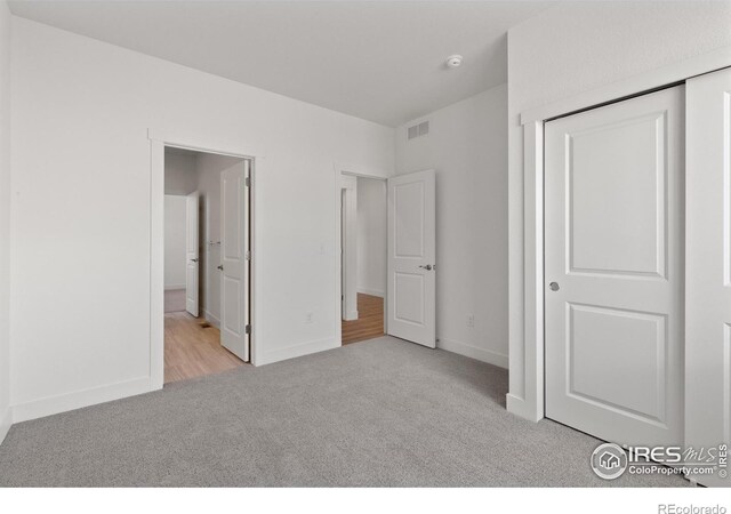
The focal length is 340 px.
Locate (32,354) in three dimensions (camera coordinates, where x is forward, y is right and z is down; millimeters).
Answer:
(2314, -2278, 668)

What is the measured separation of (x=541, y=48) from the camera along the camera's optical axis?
2.24 metres

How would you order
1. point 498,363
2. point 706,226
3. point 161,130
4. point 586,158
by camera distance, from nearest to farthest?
point 706,226
point 586,158
point 161,130
point 498,363

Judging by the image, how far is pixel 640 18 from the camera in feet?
6.00

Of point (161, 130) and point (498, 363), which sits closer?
point (161, 130)

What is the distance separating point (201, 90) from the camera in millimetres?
3012

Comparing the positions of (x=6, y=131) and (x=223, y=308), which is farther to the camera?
(x=223, y=308)

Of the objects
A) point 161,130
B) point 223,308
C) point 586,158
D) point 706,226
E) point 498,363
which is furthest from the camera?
point 223,308

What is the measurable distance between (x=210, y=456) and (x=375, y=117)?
370cm

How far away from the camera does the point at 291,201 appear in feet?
11.8

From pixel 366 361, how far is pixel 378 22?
2.91 metres

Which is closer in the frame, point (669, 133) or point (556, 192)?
point (669, 133)

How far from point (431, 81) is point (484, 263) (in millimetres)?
1846

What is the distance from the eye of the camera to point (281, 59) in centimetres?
281

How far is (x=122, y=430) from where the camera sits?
2.15 meters

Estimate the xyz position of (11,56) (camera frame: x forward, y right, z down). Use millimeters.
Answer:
(2250, -2352, -1334)

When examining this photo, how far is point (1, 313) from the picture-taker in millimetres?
2070

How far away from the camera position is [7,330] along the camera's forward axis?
2.20 meters

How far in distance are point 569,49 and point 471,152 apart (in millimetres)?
1462

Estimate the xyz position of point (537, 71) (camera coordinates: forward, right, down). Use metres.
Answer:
(2.26, 1.15, -1.24)

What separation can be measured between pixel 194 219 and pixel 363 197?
12.3 ft

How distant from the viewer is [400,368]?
3.24 meters

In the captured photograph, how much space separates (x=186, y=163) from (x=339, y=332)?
403cm
